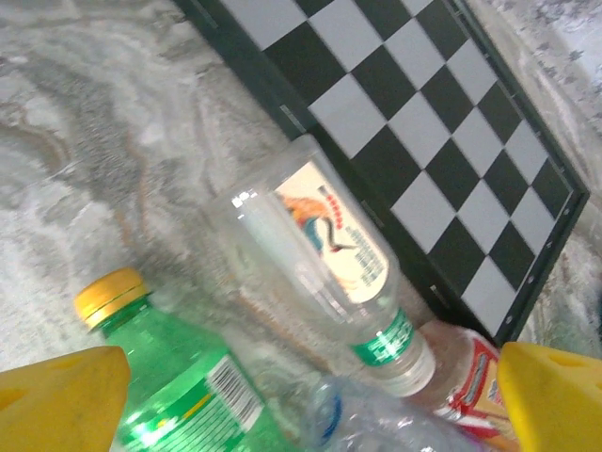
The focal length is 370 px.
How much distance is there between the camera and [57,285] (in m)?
0.18

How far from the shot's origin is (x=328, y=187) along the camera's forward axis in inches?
7.44

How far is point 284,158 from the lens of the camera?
0.595 feet

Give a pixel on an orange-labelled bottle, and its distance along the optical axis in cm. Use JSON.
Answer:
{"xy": [324, 268], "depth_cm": 18.4}

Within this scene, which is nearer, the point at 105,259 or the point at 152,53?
the point at 105,259

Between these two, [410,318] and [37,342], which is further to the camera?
[410,318]

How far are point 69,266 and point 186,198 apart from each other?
0.07 meters

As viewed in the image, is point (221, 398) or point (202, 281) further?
point (202, 281)

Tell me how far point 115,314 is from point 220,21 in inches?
6.58

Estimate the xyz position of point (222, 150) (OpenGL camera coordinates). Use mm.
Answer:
(-52, 48, -230)

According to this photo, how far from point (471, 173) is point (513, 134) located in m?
0.06

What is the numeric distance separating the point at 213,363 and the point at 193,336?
0.02 metres

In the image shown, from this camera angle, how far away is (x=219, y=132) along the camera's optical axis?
231 millimetres

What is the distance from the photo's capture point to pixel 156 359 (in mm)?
159

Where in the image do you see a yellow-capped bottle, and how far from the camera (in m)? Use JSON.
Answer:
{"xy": [178, 387], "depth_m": 0.152}

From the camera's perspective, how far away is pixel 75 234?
0.625ft

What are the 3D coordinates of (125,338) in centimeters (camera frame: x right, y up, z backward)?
(-8.1, -5.0, -16.5)

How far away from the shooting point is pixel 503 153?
28.3cm

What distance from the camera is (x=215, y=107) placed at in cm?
23.2
